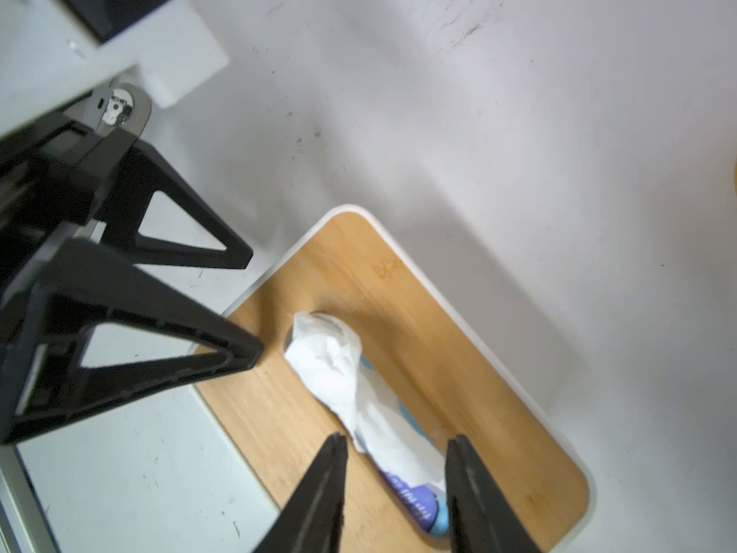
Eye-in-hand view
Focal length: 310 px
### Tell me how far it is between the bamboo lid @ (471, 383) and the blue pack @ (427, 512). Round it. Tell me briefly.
Approximately 6 cm.

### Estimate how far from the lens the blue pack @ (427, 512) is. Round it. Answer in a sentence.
That's 14 cm.

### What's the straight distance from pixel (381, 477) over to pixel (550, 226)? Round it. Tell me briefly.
About 19 cm.

